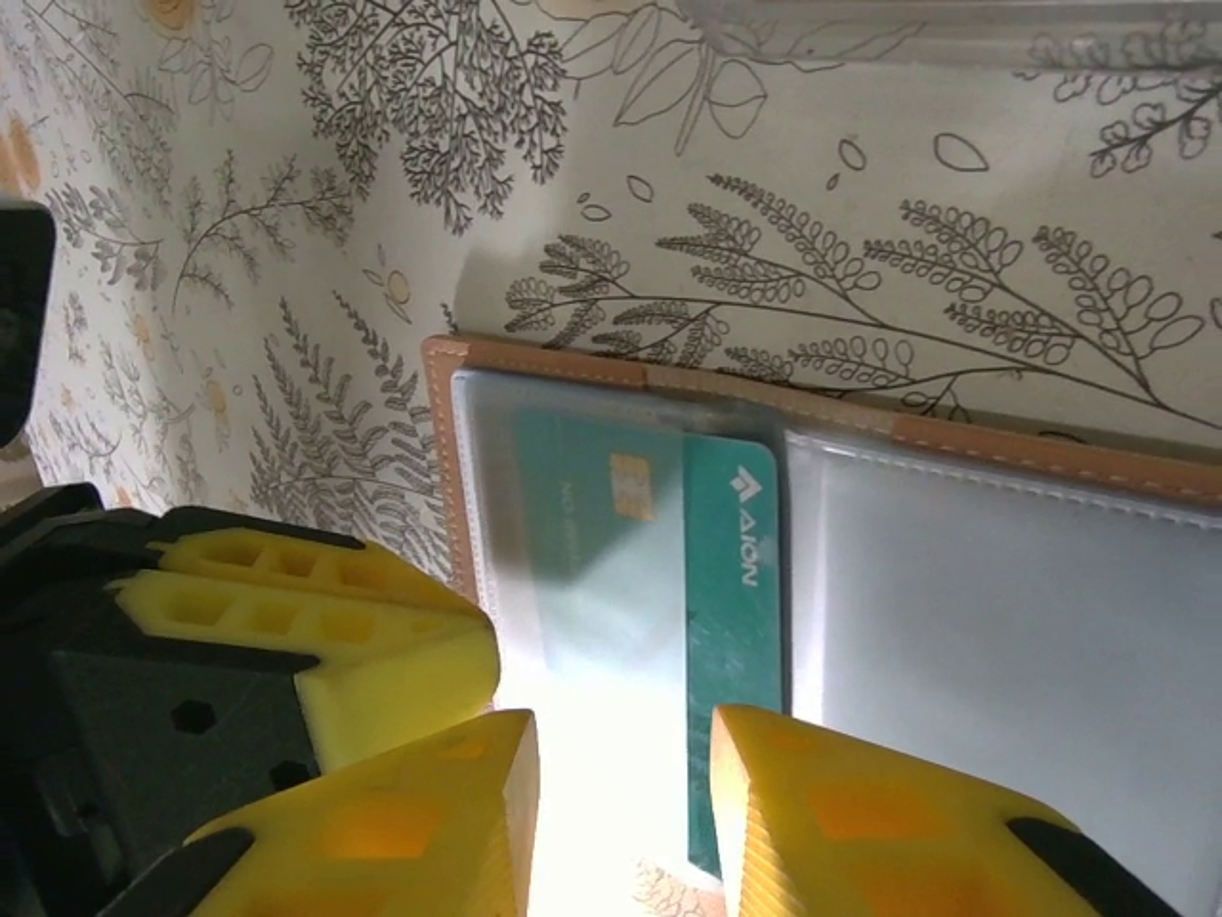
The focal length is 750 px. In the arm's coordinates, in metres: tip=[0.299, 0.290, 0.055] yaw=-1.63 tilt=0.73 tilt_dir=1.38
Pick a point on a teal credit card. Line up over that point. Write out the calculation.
Teal credit card: at (732, 501)
Where the gripper would land: (753, 638)
Offset right in the picture ≈ -0.004 m
Offset up in the picture ≈ 0.022 m
Picture right, in the arm's axes = (cos(yaw), sin(yaw)) = (cos(-1.63), sin(-1.63)) = (-0.059, -0.998)
Picture up, in the arm's axes = (-sin(yaw), cos(yaw)) = (0.998, -0.059)
Move = offset right × picture right + offset up × picture up = -0.004 × (-0.059, -0.998) + 0.022 × (0.998, -0.059) = (0.022, 0.003) m
Goal = tip + move = (0.299, 0.290) + (0.022, 0.003) = (0.321, 0.293) m
Length of the move = √(0.022² + 0.003²) = 0.022 m
Lined up before moving (within 0.02 m)? 0.022 ≥ 0.02, so no
